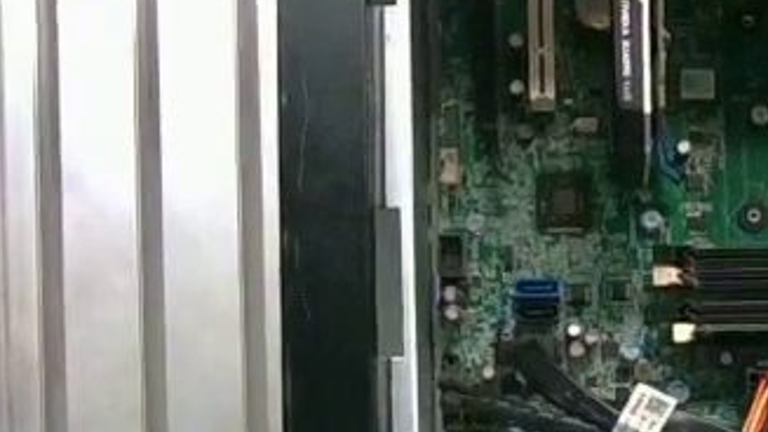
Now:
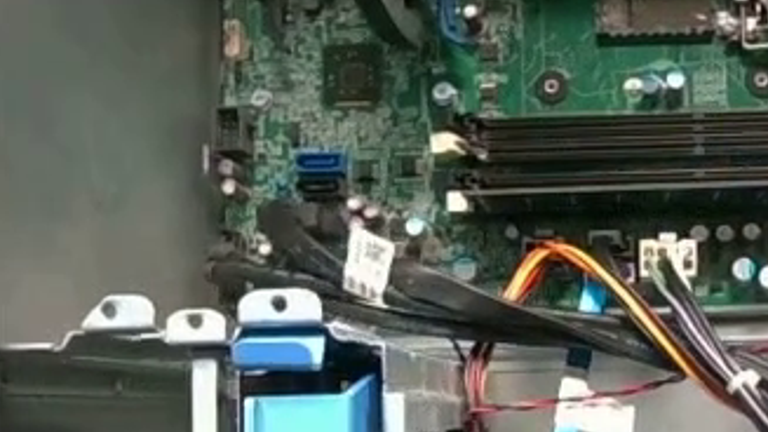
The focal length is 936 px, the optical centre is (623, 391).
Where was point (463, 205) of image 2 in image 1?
[688, 337]
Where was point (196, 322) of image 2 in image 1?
out of view
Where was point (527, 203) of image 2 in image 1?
[746, 334]
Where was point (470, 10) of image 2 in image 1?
[684, 146]
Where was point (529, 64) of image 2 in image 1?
[732, 194]
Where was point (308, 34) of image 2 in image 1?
[520, 160]
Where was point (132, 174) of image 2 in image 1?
hidden
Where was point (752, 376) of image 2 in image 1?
out of view
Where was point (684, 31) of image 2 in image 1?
out of view
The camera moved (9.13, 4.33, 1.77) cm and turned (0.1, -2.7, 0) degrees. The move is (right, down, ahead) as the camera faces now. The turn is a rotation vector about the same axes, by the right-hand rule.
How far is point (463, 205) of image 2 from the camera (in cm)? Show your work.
Same point in image 1: (688, 337)
Lens distortion: small
Without the rotation = (688, 337) rotated by (-0.1, 2.7, 0) degrees = (732, 338)
Disparity in x = 732 - 463 = 269 px
Pixels from centre = 732 - 623 = 109 px
Depth = (focal length · move right - pixels from centre · move ahead) / disparity = (936 · 9.13 - 109 · 1.77) / 269 = (8545.68 - 192.93) / 269 = 8352.75 / 269 = 31.1 cm
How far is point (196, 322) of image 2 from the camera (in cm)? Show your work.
Same point in image 1: out of view, so can't triangulate
Depth by eye ≈ 19.2 cm
